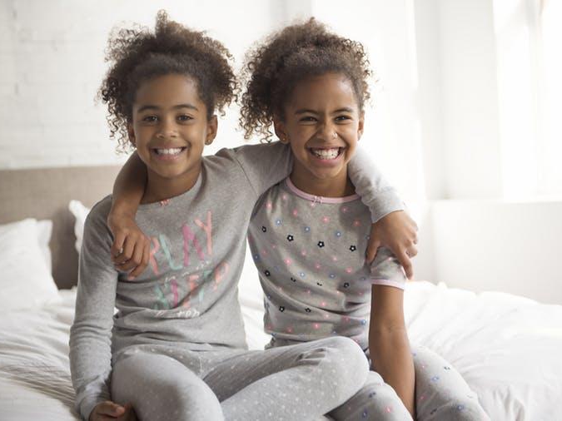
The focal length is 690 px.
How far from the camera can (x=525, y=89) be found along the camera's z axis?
11.5ft

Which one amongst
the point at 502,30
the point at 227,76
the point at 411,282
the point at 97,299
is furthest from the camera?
the point at 502,30

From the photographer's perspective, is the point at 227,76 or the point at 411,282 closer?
the point at 227,76

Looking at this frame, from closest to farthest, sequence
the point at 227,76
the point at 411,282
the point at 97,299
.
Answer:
the point at 97,299
the point at 227,76
the point at 411,282

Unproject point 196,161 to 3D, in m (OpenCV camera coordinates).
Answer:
(-0.19, -0.11, 1.51)

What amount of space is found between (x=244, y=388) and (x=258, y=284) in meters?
1.65

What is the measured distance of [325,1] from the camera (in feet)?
12.0

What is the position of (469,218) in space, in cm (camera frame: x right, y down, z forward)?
(95, 4, 351)

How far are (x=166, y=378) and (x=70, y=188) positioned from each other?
216cm

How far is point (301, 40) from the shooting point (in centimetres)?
165

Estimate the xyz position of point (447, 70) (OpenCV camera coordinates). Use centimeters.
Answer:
(91, -77, 379)

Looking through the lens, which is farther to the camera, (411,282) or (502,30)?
(502,30)

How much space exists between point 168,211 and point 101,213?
140 millimetres

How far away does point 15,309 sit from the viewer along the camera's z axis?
2541 mm

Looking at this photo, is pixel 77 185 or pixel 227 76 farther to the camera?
pixel 77 185

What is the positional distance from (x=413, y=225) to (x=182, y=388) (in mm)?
622

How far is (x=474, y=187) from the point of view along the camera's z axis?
3708mm

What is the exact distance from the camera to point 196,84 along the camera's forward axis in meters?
1.52

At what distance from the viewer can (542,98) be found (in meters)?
3.50

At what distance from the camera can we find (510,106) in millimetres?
3489

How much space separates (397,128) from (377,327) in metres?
2.50

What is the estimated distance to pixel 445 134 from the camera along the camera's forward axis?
3.87m

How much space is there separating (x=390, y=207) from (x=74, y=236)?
200 cm
